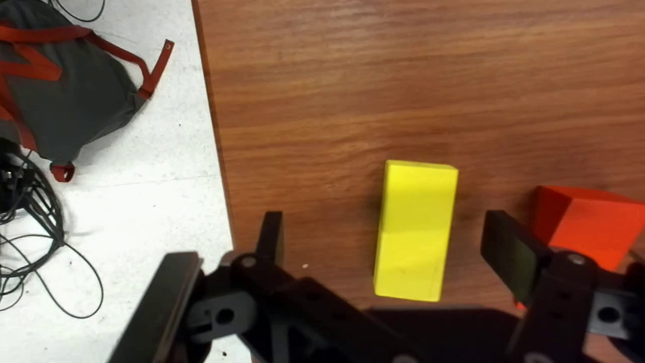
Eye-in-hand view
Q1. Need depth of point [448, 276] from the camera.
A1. 17.4 cm

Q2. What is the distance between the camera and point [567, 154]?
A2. 15.8 cm

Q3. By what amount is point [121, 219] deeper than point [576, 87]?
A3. 85.1 cm

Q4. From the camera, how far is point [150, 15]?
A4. 88.1 cm

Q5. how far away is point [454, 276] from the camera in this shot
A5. 17.4 cm

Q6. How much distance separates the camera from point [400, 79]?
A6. 16.0 cm

